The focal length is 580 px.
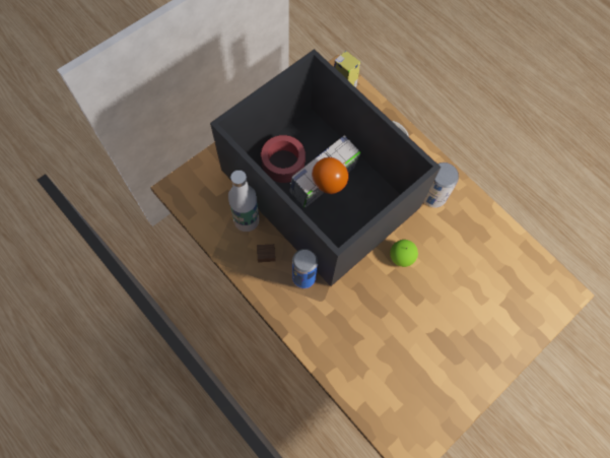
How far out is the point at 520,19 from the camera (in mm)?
2494

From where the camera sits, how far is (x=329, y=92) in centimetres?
138.0

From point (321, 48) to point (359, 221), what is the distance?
124.6cm

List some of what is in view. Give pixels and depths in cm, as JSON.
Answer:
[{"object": "block", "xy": [266, 253], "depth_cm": 134.7}, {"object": "can", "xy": [303, 268], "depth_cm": 122.2}]

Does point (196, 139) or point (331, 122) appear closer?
point (331, 122)

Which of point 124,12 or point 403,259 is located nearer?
point 403,259

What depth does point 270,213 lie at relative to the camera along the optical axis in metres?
1.346

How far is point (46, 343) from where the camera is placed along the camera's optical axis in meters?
1.950

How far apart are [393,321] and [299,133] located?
20.88 inches

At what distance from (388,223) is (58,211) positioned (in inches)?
53.64

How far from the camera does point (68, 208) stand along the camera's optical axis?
1.118 metres

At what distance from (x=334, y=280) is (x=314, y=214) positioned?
182mm

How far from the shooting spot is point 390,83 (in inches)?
92.76

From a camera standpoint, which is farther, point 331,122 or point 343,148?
point 331,122

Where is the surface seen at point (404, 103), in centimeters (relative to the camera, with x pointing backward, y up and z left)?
(-232.4, 50.6, -40.1)

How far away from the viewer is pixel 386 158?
1369mm

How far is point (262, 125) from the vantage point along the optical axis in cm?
139.9

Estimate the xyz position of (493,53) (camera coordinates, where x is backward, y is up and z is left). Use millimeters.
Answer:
(-2425, 741, -798)
